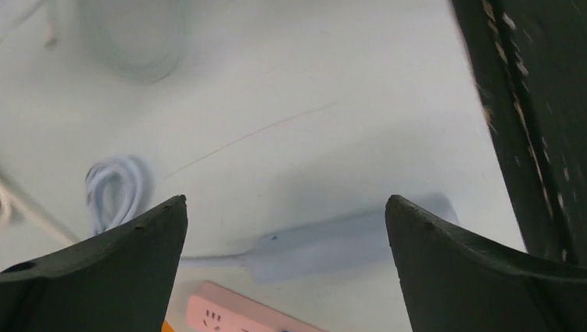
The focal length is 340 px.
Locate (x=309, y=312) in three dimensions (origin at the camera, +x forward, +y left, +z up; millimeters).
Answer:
(339, -16, -147)

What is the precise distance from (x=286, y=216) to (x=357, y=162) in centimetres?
8.4

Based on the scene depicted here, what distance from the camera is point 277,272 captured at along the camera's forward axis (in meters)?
0.33

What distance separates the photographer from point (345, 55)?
0.26m

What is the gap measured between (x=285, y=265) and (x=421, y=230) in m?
0.24

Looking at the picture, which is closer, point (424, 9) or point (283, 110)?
point (424, 9)

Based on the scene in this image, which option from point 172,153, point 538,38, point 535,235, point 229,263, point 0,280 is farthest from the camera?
point 229,263

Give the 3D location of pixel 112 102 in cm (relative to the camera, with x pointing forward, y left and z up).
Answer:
(31.9, 17.5, 6.1)

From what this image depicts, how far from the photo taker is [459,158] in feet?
0.85

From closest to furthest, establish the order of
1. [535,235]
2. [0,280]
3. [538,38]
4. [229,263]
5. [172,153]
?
1. [0,280]
2. [538,38]
3. [535,235]
4. [172,153]
5. [229,263]

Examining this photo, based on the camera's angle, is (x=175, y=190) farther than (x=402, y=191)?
Yes

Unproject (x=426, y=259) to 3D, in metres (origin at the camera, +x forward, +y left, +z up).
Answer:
(0.106, -0.041, -0.029)

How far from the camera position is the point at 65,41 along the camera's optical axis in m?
0.31

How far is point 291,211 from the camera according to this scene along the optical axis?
12.15 inches

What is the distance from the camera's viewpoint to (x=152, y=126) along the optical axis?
31.6cm

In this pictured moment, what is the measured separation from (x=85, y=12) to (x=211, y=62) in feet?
0.42

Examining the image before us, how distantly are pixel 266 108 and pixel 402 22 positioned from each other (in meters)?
0.12

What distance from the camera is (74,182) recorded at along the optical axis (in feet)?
1.19

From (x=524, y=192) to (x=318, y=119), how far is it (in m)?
0.17

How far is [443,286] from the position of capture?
0.09 metres

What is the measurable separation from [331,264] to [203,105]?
187 mm

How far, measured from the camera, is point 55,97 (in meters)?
0.33
